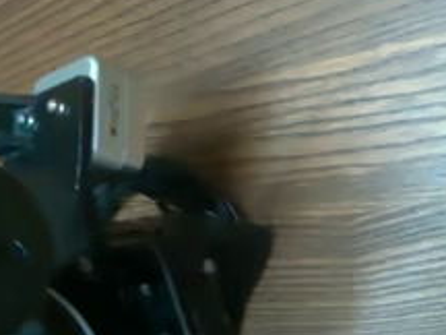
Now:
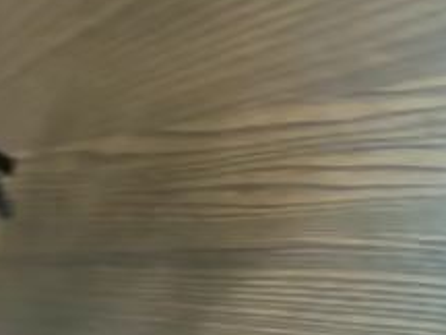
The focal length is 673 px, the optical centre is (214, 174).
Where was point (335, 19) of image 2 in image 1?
[177, 25]
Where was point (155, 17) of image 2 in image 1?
[6, 31]
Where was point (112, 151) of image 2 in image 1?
out of view
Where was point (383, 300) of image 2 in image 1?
hidden
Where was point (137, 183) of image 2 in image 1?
out of view
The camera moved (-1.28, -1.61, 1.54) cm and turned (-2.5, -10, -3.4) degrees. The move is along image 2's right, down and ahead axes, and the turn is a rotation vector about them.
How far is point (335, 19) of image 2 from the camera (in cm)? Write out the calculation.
In image 1: (177, 25)
Lens distortion: small
Without the rotation = (177, 25) rotated by (2.5, 10, 3.4) degrees = (305, -6)
Disparity in x = 305 - 335 = -30 px
Pixels from centre = 305 - 214 = 91 px
Depth = (focal length * move right - pixels from centre * move ahead) / disparity = (673 * (-1.28) - 91 * 1.54) / (-30) = (-861.44 - 140.14) / (-30) = -1001.58 / (-30) = 33.4 cm
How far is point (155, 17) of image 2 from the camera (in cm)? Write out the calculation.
In image 1: (6, 31)
Lens distortion: small
Without the rotation = (6, 31) rotated by (2.5, 10, 3.4) degrees = (137, -3)
Disparity in y = -3 - 17 = -20 px
Pixels from centre = -3 - 174 = -177 px
Depth = (focal length * move down - pixels from centre * move ahead) / disparity = (673 * (-1.61) - (-177) * 1.54) / (-20) = (-1083.53 - (-272.58)) / (-20) = -810.95 / (-20) = 40.5 cm
